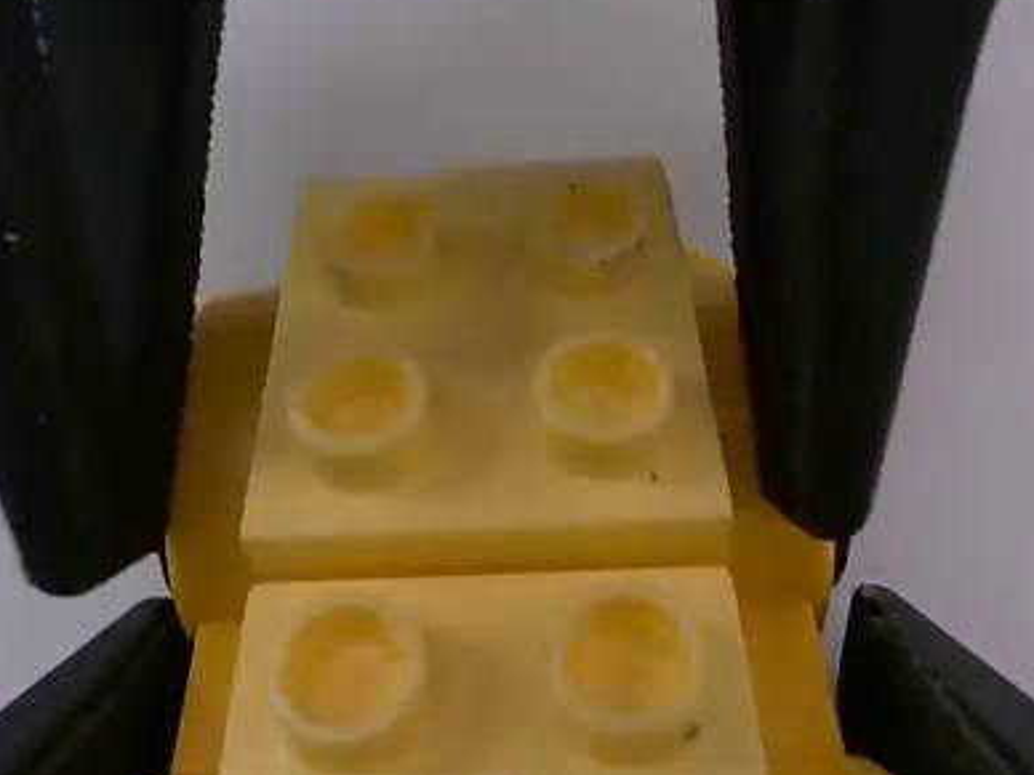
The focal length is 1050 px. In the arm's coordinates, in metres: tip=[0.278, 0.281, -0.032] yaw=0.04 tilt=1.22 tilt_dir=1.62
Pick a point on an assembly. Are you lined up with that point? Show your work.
Assembly: pixel (483, 392)
Spot straight below the gripper: (514, 653)
Gap right in the image ≈ -0.001 m
Gap up in the image ≈ 0.003 m
Image right, in the arm's axes = (cos(yaw), sin(yaw)) = (cos(0.04), sin(0.04)) = (0.999, 0.040)
Image up, in the arm's axes = (-sin(yaw), cos(yaw)) = (-0.040, 0.999)
Move = gap right × image right + gap up × image up = -0.001 × (0.999, 0.040) + 0.003 × (-0.040, 0.999) = (-0.001, 0.003) m
Target = tip + move = (0.278, 0.281) + (-0.001, 0.003) = (0.277, 0.284) m
Distance to move = √((-0.001)² + 0.003²) = 0.003 m
Lined up (within 0.02 m)? 0.003 < 0.02, so yes
